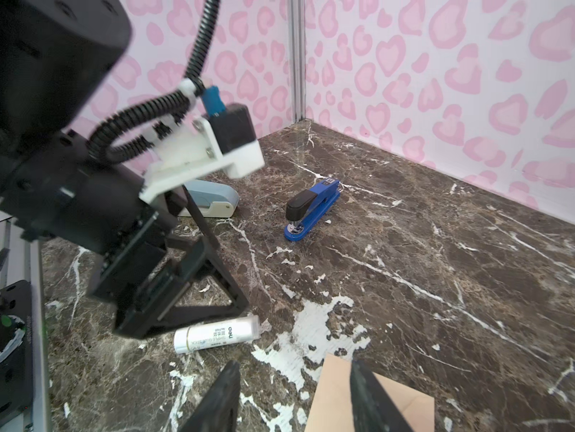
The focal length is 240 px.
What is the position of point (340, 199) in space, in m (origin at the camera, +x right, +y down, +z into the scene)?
(0.105, -0.030, 0.480)

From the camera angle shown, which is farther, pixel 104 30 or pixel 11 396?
pixel 11 396

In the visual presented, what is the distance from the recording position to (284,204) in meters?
0.479

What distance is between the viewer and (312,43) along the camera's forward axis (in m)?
0.696

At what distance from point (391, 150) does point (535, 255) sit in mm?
363

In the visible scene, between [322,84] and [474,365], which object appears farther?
[322,84]

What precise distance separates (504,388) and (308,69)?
0.787m

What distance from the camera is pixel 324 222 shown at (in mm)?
435

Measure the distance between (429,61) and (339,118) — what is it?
0.895ft

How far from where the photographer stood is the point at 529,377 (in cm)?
24.7

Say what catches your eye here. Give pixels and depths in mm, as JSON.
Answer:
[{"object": "blue stapler", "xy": [311, 209], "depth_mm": 417}]

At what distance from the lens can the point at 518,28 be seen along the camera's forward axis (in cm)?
38.0

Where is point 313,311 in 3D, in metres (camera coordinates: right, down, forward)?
(0.034, 0.118, 0.316)

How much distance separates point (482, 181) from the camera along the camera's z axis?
1.635 ft

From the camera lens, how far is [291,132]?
723 mm

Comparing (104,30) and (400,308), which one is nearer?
(104,30)

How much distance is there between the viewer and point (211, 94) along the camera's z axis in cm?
16.8

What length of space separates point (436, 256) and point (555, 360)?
0.509ft
